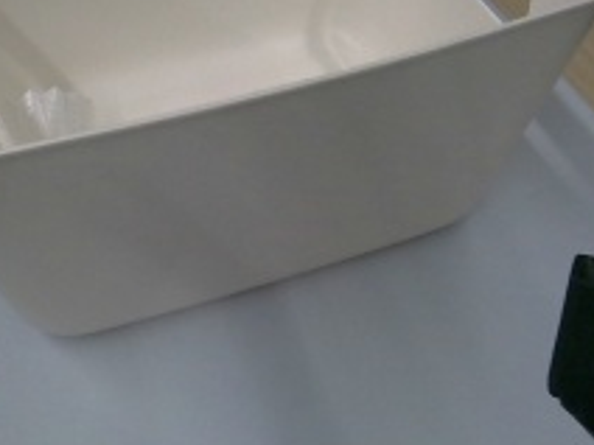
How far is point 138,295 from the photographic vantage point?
0.254m

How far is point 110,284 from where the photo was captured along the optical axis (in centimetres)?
23.7

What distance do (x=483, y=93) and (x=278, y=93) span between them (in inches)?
3.35

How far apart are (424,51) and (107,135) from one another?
0.316ft

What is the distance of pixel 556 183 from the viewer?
0.360 metres

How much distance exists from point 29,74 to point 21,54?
1.3 centimetres

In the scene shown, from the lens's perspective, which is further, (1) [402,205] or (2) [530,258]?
(2) [530,258]

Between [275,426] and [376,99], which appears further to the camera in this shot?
[275,426]

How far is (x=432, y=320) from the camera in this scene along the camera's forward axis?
304 mm

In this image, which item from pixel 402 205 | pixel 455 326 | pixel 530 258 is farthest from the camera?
pixel 530 258

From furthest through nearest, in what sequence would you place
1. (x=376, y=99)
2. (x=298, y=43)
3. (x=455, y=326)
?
1. (x=298, y=43)
2. (x=455, y=326)
3. (x=376, y=99)

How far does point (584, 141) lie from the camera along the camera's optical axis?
14.91 inches

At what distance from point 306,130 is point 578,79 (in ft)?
1.030

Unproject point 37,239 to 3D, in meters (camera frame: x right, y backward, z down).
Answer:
(-0.087, -0.193, 0.006)

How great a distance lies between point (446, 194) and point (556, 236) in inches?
3.37

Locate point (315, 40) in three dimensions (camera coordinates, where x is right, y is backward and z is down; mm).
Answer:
(10, -397, -117)

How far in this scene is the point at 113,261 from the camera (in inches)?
8.74

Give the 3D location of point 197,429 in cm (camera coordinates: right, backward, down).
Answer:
(-4.4, -26.2, 9.1)

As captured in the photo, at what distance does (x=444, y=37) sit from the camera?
32.7 centimetres

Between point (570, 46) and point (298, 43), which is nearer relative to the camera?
point (570, 46)

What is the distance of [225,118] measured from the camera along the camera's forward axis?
6.92 inches

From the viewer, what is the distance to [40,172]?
0.538 ft

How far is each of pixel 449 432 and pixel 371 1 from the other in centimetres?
24.5
